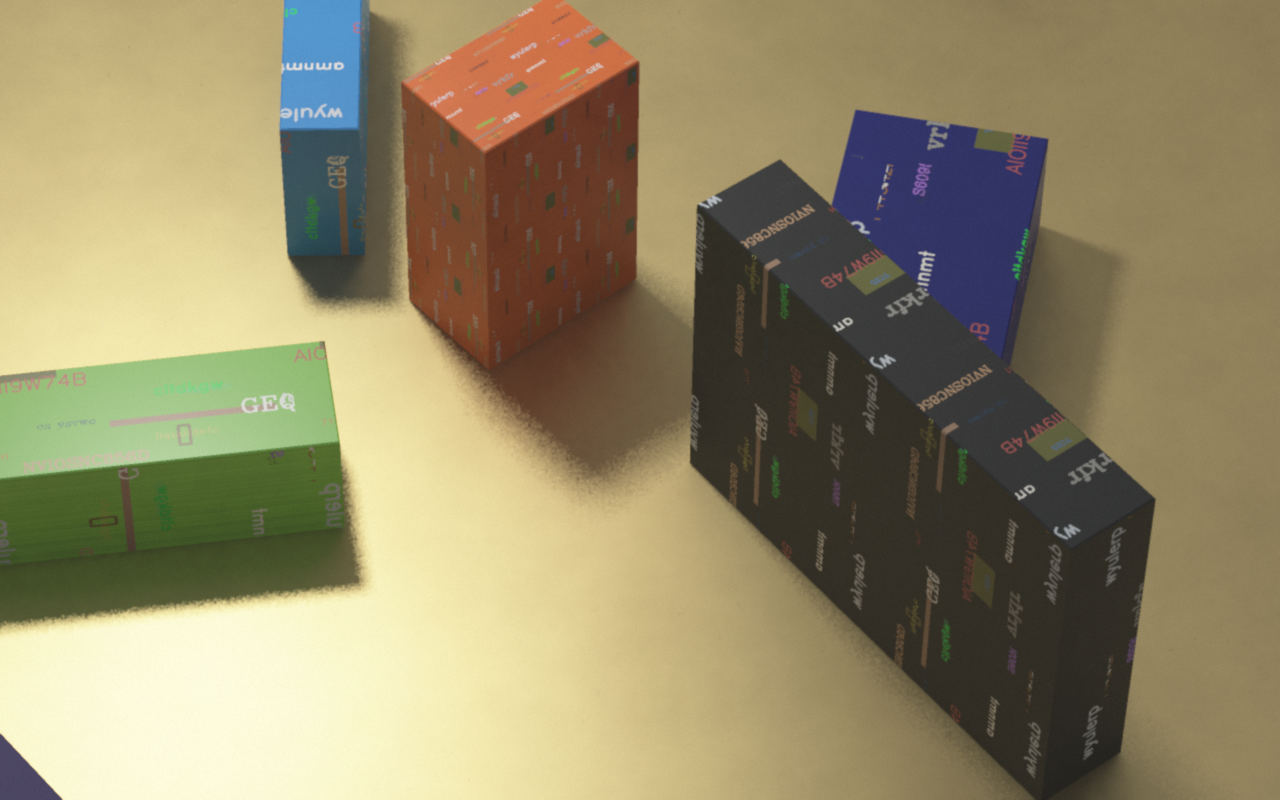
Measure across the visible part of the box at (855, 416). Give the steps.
Actual size ~ 28.6 cm
Endpoints: (695, 260), (1129, 682)
Size in pixels = sqrt((1129 - 695)**2 + (682 - 260)**2) = 605 px
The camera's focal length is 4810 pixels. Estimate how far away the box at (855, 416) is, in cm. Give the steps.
Depth = focal length * actual size / size in pixels = 4810 * 28.6 / 605 = 227.4 cm
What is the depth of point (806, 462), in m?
2.289
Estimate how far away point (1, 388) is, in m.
2.338
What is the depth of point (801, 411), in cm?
226.9
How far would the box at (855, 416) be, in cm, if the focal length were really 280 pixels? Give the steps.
Depth = focal length * actual size / size in pixels = 280 * 28.6 / 605 = 13.2 cm
